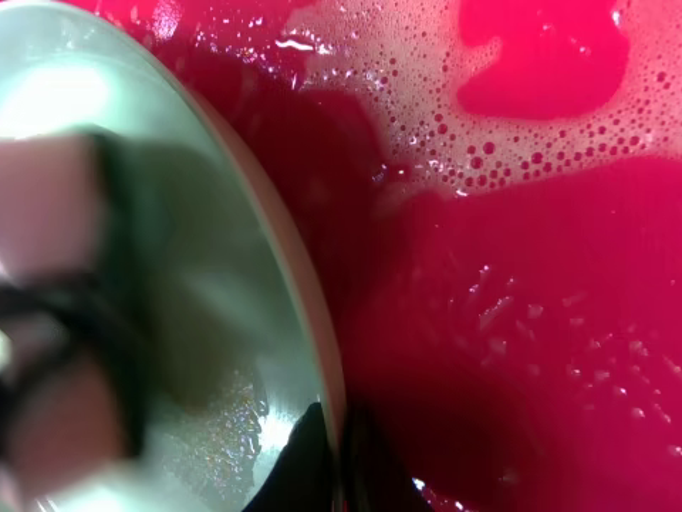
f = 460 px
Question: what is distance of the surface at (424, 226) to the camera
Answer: The depth is 85 mm.

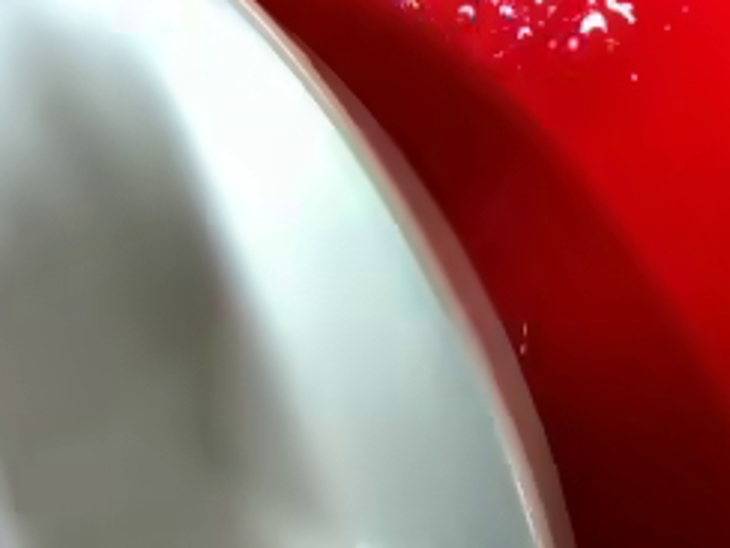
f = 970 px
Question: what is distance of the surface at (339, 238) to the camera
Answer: The depth is 102 mm.

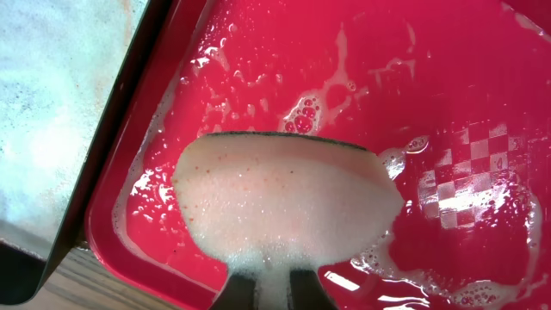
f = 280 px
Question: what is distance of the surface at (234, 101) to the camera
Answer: The depth is 180 mm.

